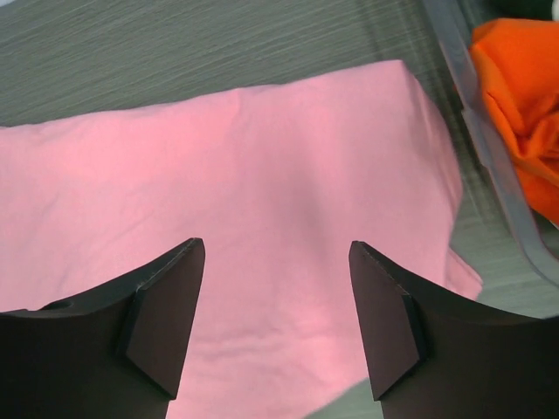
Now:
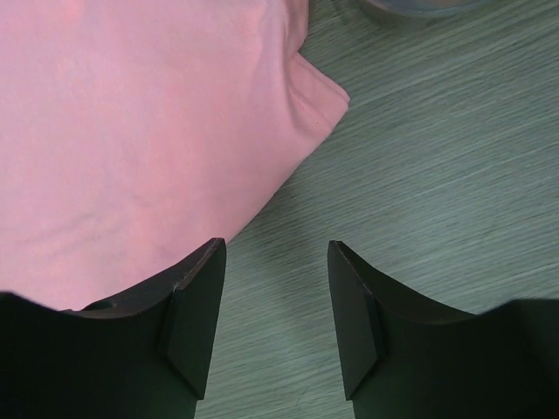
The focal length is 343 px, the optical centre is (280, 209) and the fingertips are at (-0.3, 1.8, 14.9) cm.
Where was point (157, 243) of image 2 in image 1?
[308, 368]
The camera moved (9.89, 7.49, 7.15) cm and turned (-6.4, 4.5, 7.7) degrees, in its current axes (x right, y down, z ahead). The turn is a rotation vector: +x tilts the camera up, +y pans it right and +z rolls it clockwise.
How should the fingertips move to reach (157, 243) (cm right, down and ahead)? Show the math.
In image 1: (308, 368)
Lens distortion: small
Without the rotation = (308, 368) rotated by (6.4, -4.5, -7.7) degrees = (298, 320)
Shift in x = 298 − 157 = 141 px
Pixels from centre = 298 − 280 = 18 px
Depth = (focal length × move right − pixels from centre × move ahead) ÷ shift = (343 × 9.89 − 18 × 7.15) ÷ 141 = (3392.27 − 128.7) ÷ 141 = 3263.57 ÷ 141 = 23.1 cm
Right of the camera = (x − centre x) × depth ÷ focal length = (157 − 280) × 23.1 ÷ 343 = -8.3 cm
Down from the camera = (y − centre y) × depth ÷ focal length = (243 − 209) × 23.1 ÷ 343 = 2.3 cm
Offset = (right, down, depth) − fingertips = (-8.3, 2.3, 23.1) − (-0.3, 1.8, 14.9) = (-8.0, 0.5, 8.2) cm
Is that point where the fingertips would close? no
